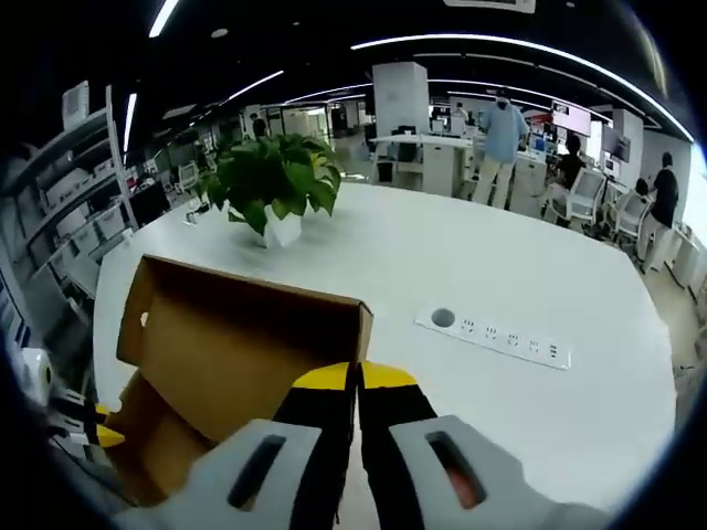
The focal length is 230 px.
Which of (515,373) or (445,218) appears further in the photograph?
(445,218)

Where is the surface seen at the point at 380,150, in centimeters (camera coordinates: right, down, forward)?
(48.6, -207.4, 399.8)

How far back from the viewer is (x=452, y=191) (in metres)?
2.774

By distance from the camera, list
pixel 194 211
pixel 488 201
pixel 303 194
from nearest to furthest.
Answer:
pixel 303 194 → pixel 194 211 → pixel 488 201

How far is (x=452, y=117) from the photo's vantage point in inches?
156.71

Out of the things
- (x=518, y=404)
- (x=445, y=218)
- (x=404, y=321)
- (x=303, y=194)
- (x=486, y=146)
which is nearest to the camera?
(x=518, y=404)

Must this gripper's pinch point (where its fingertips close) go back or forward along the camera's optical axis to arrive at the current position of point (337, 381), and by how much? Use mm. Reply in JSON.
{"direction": "back", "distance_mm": 40}

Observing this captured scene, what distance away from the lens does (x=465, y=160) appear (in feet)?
8.780

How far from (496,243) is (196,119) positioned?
6451 mm

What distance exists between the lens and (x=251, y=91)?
170.16 inches

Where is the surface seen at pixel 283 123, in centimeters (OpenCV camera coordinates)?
(-185.0, -359.9, 508.9)

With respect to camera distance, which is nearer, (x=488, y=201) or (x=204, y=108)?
(x=488, y=201)

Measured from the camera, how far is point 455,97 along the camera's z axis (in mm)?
4494

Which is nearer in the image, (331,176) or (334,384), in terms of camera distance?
(334,384)

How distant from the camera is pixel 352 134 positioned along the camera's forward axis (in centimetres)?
511.3

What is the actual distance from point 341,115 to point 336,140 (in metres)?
0.772

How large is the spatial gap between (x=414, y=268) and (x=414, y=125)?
5.075 m

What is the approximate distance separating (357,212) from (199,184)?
48.5 centimetres

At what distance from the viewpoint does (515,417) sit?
7.68 inches

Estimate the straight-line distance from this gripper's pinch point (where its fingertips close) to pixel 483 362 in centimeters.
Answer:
24.9

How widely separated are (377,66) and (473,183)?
3.845 m

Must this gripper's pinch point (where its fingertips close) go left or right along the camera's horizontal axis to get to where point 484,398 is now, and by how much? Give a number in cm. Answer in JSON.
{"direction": "right", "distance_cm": 16.0}

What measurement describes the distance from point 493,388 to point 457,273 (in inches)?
10.12

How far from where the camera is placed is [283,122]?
16.668ft

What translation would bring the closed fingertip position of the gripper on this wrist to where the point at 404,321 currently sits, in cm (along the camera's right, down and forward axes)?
(7.0, 4.3, 23.6)

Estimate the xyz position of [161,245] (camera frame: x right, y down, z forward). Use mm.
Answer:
(-809, -66, 730)

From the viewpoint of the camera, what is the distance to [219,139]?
4.538 m
